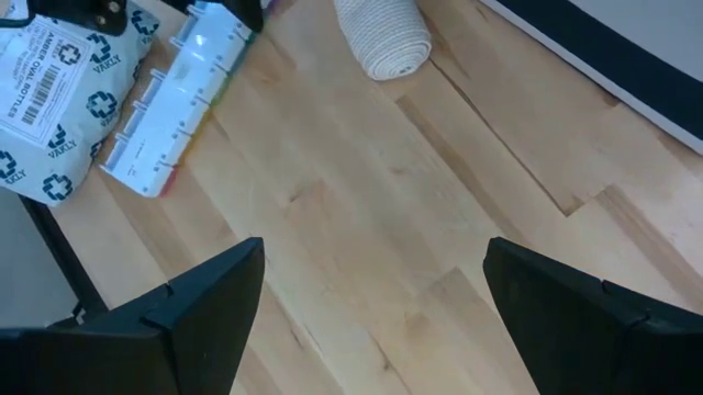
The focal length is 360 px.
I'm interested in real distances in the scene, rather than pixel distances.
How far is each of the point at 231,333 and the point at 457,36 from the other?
0.957 ft

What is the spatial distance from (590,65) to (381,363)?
0.922 feet

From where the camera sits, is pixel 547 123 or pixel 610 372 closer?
pixel 610 372

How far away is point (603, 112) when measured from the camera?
0.887 feet

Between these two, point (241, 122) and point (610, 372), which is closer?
point (610, 372)

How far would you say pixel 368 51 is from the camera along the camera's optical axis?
0.878ft

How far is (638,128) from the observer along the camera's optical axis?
0.266 meters

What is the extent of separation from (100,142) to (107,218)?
0.073m

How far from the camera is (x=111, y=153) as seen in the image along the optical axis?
1.040ft

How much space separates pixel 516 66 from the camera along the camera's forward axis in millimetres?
284

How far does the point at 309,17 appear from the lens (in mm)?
315

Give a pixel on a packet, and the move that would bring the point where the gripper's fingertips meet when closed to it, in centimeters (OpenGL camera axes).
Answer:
(44, 100), offset (-27.1, 10.2, -19.2)

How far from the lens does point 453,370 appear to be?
27.6 centimetres

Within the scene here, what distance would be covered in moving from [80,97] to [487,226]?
1.174ft

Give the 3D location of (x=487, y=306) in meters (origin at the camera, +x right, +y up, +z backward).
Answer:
(0.106, -0.084, -0.275)

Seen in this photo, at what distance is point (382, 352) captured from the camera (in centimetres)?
28.6

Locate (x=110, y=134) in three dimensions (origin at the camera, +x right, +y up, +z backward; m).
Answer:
(-0.230, 0.062, -0.338)

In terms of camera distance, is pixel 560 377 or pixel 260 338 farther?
pixel 260 338
